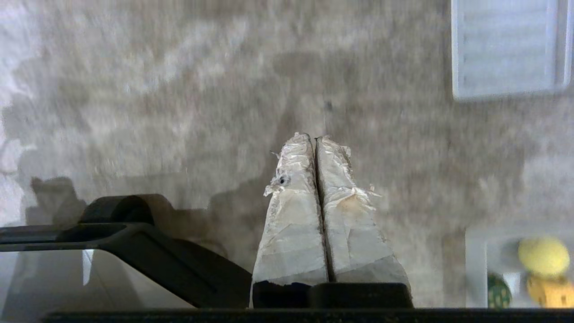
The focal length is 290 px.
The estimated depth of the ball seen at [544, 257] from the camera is 47.0 centimeters.
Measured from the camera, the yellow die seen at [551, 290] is 48.0 centimeters away.
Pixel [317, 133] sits 51.4 centimeters from the camera.
